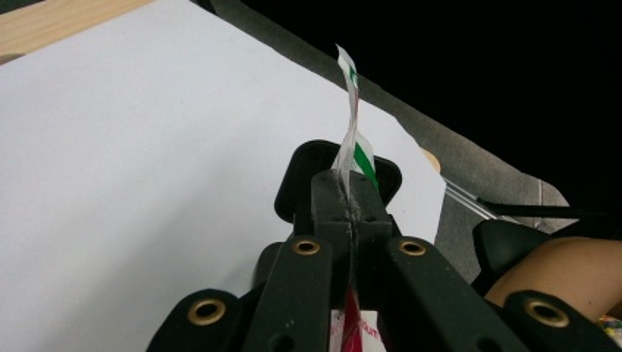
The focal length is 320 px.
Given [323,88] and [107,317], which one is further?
[323,88]

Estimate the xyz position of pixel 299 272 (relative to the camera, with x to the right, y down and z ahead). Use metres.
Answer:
(-0.002, 0.019, 0.063)

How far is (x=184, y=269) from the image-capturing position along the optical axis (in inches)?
11.08

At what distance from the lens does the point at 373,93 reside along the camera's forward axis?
64.29 inches

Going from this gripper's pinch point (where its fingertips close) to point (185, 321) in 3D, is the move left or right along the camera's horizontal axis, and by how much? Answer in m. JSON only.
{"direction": "left", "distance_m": 0.031}

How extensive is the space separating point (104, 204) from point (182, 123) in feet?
0.40

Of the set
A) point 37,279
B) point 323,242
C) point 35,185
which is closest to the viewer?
point 323,242

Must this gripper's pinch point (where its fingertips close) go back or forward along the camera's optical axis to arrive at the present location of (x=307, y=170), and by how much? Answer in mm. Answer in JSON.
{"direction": "forward", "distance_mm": 87}

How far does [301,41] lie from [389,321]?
1.80 metres

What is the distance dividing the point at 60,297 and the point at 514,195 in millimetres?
1758

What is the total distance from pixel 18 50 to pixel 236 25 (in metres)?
1.40

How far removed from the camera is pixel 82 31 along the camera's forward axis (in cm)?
39.8

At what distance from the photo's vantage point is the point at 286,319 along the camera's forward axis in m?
0.05

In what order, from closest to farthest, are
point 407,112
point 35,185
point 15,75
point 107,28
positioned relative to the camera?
point 35,185 → point 15,75 → point 107,28 → point 407,112

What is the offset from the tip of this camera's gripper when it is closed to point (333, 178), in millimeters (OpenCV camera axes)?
(-1, -7, 5)

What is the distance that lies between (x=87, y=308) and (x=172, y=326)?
256 millimetres

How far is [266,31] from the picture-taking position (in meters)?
1.67

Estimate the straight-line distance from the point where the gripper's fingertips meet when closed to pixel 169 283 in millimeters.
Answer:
222

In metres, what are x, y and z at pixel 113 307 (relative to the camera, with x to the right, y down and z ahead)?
(-0.156, 0.104, 0.250)

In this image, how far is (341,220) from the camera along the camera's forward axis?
0.279 feet

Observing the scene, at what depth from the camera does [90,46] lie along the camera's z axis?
388 millimetres

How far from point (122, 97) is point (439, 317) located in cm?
40.5

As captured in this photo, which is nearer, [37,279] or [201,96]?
[37,279]

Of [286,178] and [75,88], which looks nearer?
[286,178]

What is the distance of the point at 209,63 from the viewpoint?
43.5cm

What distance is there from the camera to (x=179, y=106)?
37.9 cm

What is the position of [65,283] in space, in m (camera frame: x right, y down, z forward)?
(-0.193, 0.085, 0.248)
